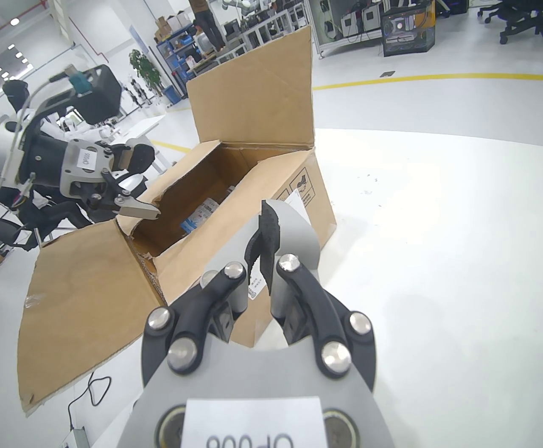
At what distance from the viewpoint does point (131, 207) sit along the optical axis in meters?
0.254

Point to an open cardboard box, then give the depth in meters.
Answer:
(271, 127), 0.250 meters

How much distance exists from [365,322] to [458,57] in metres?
2.680

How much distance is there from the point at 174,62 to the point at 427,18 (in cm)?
484.6

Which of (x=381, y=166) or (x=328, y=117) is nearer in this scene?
(x=381, y=166)

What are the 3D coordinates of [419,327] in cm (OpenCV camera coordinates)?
(17.8, 12.4, 21.6)

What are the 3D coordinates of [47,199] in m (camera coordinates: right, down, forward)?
(-2.116, -0.181, 1.913)

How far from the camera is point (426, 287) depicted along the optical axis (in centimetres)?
23.6

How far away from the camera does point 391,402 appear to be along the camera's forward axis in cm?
18.8

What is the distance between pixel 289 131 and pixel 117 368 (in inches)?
59.04

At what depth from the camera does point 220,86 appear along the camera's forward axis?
0.278m

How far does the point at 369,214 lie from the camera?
33.5 cm

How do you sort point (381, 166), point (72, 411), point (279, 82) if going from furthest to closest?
point (72, 411)
point (381, 166)
point (279, 82)

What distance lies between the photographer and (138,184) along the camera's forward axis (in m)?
2.071

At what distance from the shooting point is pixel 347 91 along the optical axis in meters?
2.005

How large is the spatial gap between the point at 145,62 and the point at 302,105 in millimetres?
6364

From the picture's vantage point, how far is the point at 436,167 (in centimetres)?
33.2

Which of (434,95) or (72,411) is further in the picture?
(434,95)
